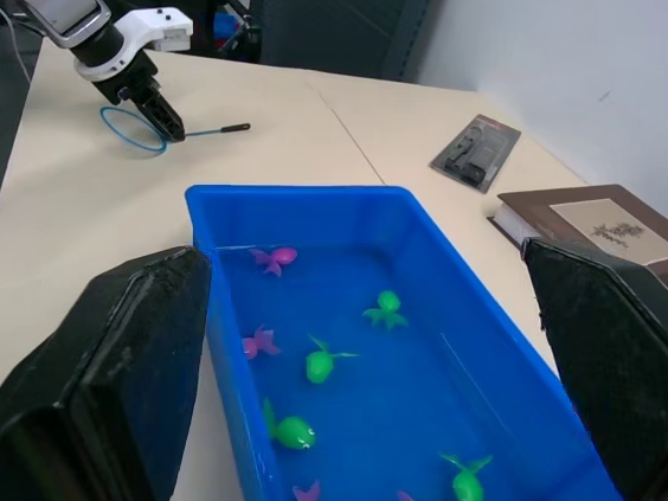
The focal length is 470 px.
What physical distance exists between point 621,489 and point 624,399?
0.048 ft

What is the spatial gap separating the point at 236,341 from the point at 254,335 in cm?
8.1

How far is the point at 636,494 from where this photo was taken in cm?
6.6

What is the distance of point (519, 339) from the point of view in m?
0.298

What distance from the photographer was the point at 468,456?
0.298 m

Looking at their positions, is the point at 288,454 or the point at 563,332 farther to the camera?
the point at 288,454

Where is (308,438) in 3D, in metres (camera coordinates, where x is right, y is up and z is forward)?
(-0.015, -0.110, 0.275)

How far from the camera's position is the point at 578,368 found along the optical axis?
0.078 meters

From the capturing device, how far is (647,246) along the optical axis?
0.578 metres

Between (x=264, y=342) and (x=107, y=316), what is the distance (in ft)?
0.863

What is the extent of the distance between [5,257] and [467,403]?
1.178 ft

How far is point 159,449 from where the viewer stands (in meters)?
0.069

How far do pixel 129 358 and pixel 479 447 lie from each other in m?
0.297

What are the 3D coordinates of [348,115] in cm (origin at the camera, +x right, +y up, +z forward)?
(2.3, 20.8, 70.9)

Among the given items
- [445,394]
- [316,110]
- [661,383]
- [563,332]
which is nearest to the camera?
[661,383]

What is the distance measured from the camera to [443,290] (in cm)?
35.7

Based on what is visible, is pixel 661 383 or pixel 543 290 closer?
pixel 661 383

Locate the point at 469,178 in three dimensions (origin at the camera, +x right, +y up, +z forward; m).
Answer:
(0.190, 0.101, 0.641)

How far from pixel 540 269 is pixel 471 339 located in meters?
0.258

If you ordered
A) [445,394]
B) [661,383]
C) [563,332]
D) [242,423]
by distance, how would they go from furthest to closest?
[445,394]
[242,423]
[563,332]
[661,383]

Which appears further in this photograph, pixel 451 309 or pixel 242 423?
pixel 451 309

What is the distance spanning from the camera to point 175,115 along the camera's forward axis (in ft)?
1.628

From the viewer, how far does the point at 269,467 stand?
0.664 feet
